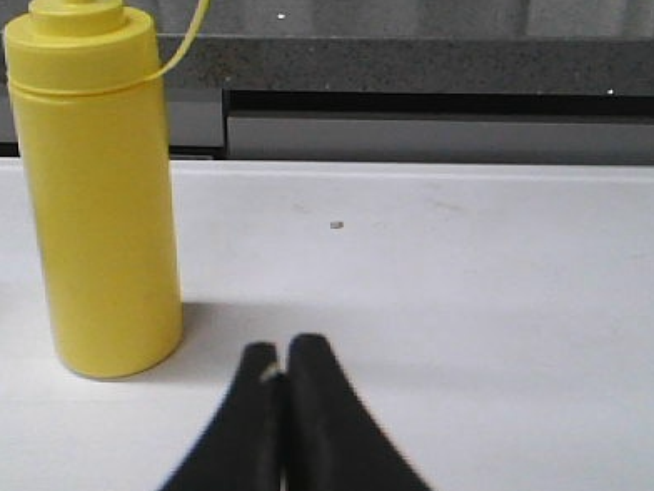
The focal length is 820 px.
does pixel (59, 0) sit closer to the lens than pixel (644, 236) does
Yes

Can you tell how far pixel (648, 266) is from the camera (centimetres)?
About 48.3 cm

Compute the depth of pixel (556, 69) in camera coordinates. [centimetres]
About 54.8 cm

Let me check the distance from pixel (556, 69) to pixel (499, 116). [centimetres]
About 5.7 cm

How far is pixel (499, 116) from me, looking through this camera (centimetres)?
About 59.1 cm

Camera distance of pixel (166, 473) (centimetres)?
About 34.3 cm

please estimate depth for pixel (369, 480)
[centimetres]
About 8.0 cm

